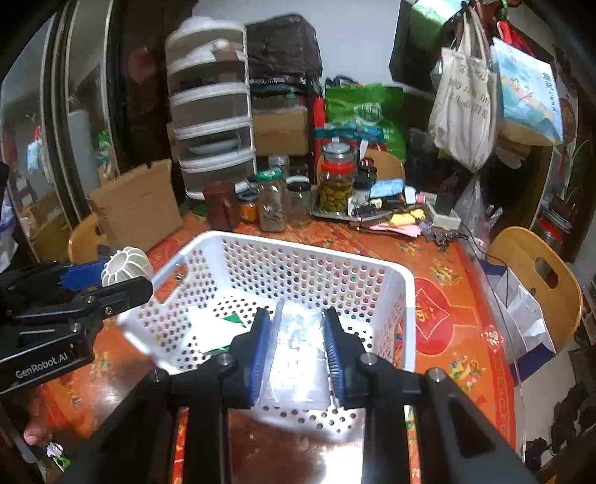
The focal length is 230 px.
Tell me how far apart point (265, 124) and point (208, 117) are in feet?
1.55

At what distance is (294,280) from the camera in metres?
0.35

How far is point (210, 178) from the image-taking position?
0.62 meters

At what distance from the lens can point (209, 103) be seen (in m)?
0.49

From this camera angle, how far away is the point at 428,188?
101.7 cm

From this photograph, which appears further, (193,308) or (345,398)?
(193,308)

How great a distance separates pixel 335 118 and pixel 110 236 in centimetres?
104.7

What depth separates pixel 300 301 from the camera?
363mm

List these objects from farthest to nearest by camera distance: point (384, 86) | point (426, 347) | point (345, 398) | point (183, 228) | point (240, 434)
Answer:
point (384, 86) → point (183, 228) → point (426, 347) → point (240, 434) → point (345, 398)

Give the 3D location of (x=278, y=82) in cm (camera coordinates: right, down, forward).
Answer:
(-7.9, -76.8, 80.3)

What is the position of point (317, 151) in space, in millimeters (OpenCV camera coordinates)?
(100, -490, 1004)

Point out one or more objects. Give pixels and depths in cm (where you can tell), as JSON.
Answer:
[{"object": "red patterned table", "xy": [447, 320], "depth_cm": 33.9}, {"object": "clear plastic bag", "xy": [296, 350]}]

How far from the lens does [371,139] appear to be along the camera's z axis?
939 millimetres

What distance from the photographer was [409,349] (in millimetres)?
178

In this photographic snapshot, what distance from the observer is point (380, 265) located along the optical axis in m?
0.28

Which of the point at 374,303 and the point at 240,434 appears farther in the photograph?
the point at 374,303

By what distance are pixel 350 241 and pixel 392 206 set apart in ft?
0.57

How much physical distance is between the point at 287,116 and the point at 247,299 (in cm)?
85.3
